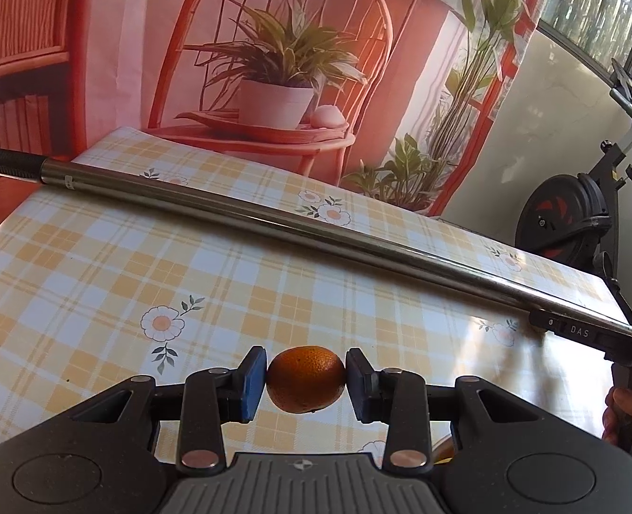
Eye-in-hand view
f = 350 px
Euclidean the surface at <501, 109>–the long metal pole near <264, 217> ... 1.29 m
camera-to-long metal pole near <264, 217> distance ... 0.31 m
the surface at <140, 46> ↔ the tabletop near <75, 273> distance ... 0.35 m
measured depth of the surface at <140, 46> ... 0.39 m
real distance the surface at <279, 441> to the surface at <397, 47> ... 0.68 m
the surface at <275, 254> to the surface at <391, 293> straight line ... 0.11 m
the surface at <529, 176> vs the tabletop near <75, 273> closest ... the tabletop near <75, 273>
